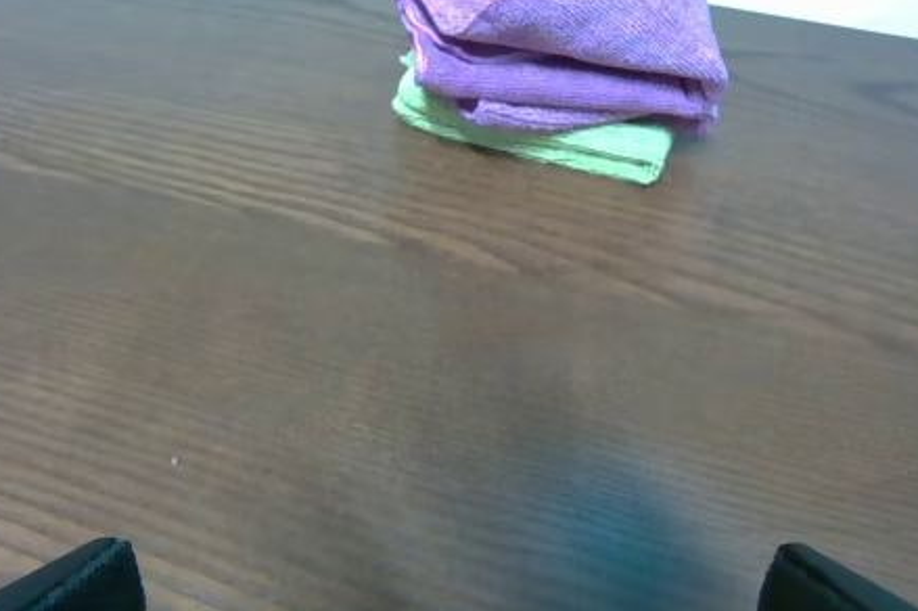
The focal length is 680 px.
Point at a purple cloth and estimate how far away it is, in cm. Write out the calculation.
Position in the image: (567, 42)
Edges: (412, 43), (716, 43)
Apparent span = 716 - 412 = 304 px
True span ≈ 14.3 cm
Depth = focal length · true span / apparent span = 680 · 14.3 / 304 = 32.0 cm
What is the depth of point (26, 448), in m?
0.240
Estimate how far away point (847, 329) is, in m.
0.304
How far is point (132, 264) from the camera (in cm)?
30.3
